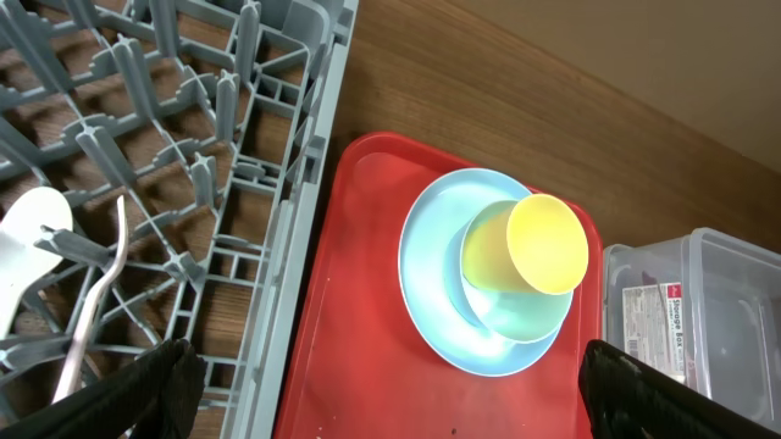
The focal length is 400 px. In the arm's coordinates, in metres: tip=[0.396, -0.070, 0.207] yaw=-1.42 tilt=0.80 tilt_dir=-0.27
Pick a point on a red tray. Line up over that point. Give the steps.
Red tray: pixel (372, 388)
Where the gripper would land: (296, 340)
Offset right in the picture ~ 0.080 m
Offset up in the picture ~ -0.039 m
Picture right, in the arm's axes = (cos(yaw), sin(yaw)) = (cos(-1.42), sin(-1.42)) = (0.150, -0.989)
Picture up, in the arm's axes = (-sin(yaw), cos(yaw)) = (0.989, 0.150)
Move = offset right * picture right + offset up * picture up = 0.080 * (0.150, -0.989) + (-0.039) * (0.989, 0.150) = (-0.027, -0.085) m
New position = tip + move = (0.396, -0.070) + (-0.027, -0.085) = (0.369, -0.155) m
Length of the move = sqrt((-0.027)**2 + (-0.085)**2) = 0.089 m
Lined up before the move (within 0.02 m)? 0.089 >= 0.02, so no
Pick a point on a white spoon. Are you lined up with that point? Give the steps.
White spoon: pixel (39, 209)
Where the gripper would land: (296, 340)
Offset right in the picture ~ -0.137 m
Offset up in the picture ~ 0.068 m
Picture right, in the arm's axes = (cos(yaw), sin(yaw)) = (cos(-1.42), sin(-1.42)) = (0.150, -0.989)
Picture up, in the arm's axes = (-sin(yaw), cos(yaw)) = (0.989, 0.150)
Move = offset right * picture right + offset up * picture up = -0.137 * (0.150, -0.989) + 0.068 * (0.989, 0.150) = (0.047, 0.146) m
New position = tip + move = (0.396, -0.070) + (0.047, 0.146) = (0.443, 0.076) m
Length of the move = sqrt(0.047**2 + 0.146**2) = 0.153 m
Lined up (within 0.02 m)? 0.153 >= 0.02, so no
